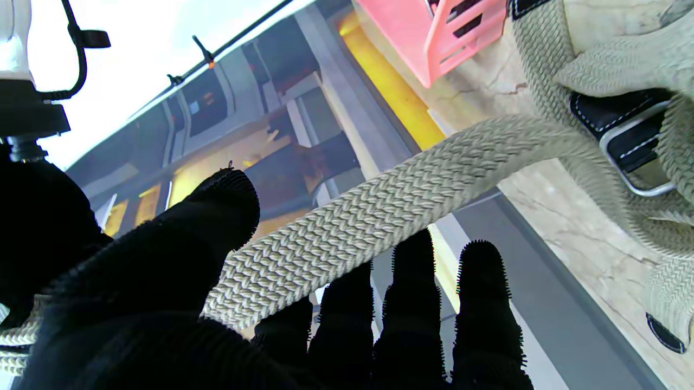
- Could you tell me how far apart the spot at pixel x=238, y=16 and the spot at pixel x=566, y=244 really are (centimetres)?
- 101.1 cm
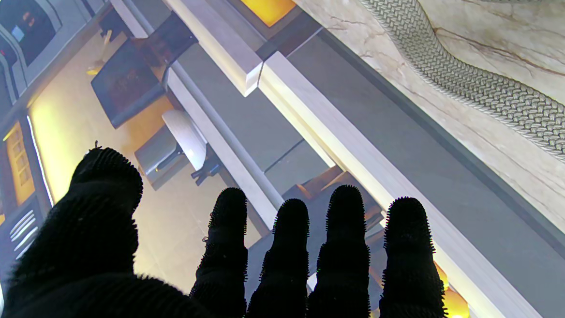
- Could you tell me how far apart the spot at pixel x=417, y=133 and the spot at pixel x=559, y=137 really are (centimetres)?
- 20.4 cm
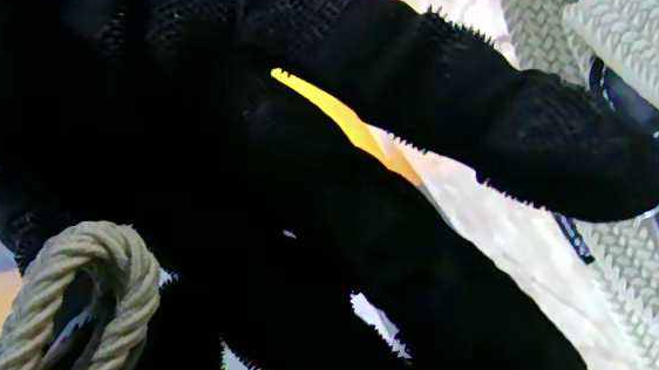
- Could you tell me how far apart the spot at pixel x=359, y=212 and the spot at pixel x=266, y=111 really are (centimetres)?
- 2.6 cm
